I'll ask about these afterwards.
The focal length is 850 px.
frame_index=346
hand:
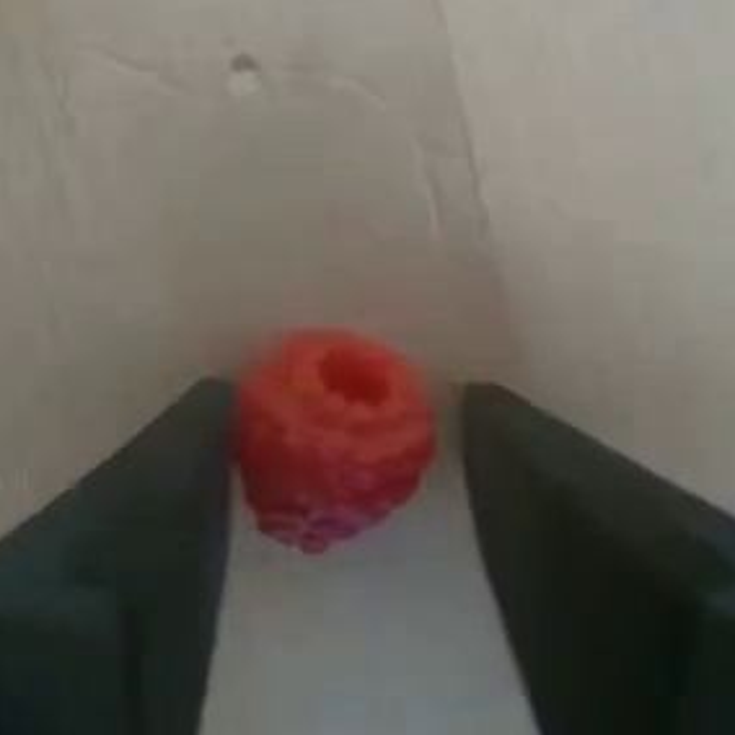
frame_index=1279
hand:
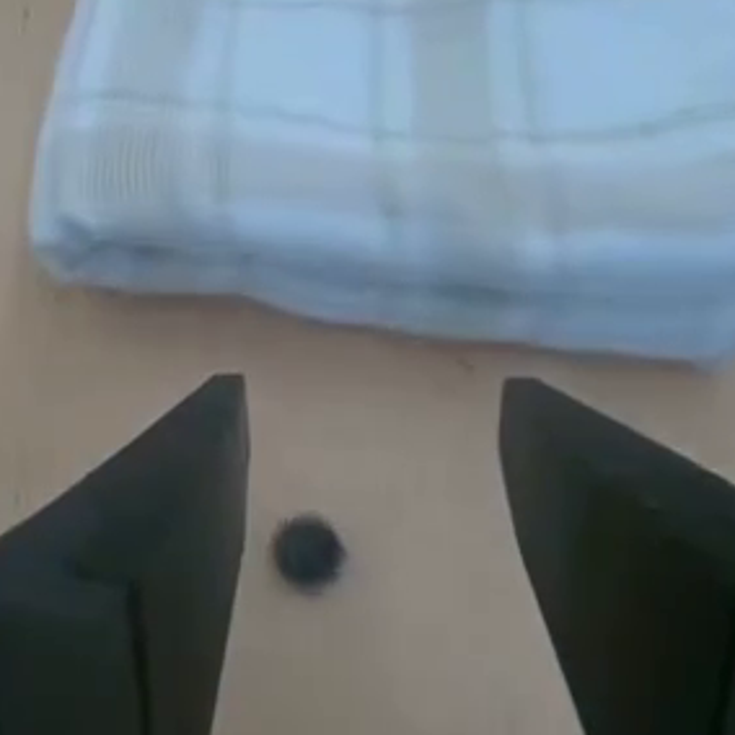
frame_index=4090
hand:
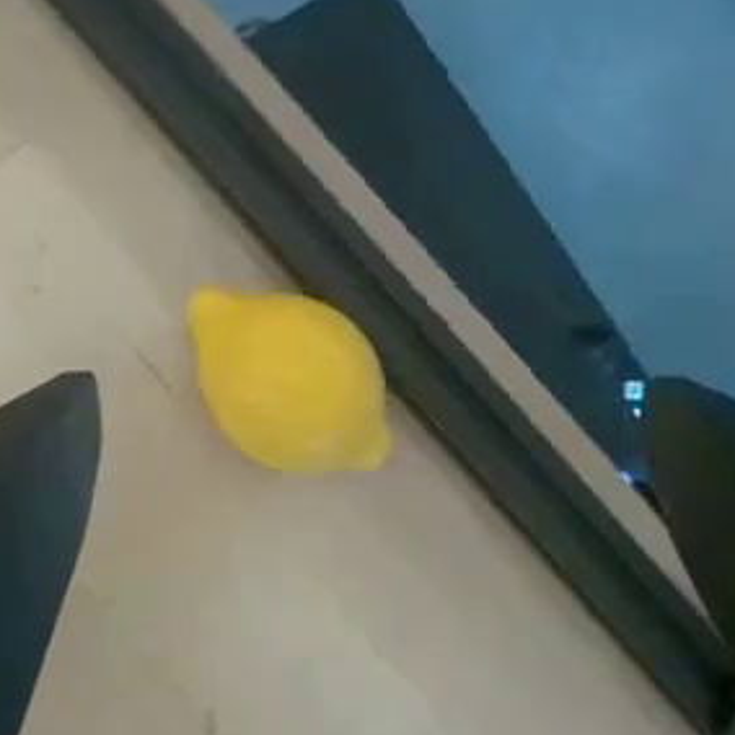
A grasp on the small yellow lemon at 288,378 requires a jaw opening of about 46 millimeters.
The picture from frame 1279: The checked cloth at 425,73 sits 199 millimeters from the camera.
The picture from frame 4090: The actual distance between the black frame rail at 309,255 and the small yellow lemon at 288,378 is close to 37 millimeters.
